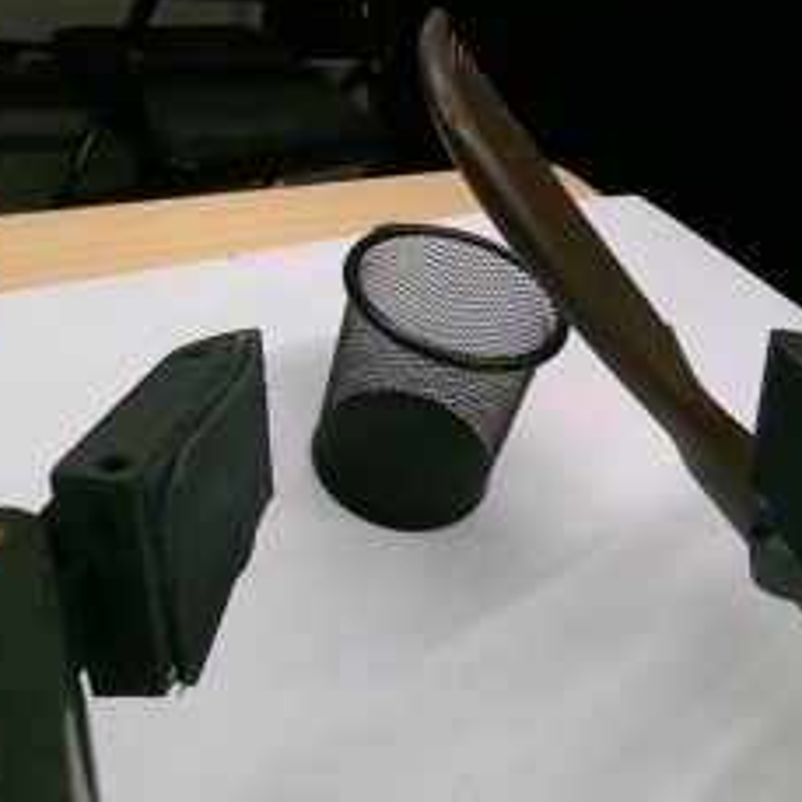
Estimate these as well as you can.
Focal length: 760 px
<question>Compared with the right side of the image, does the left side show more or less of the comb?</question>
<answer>less</answer>
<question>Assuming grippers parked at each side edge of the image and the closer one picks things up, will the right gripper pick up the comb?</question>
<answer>yes</answer>
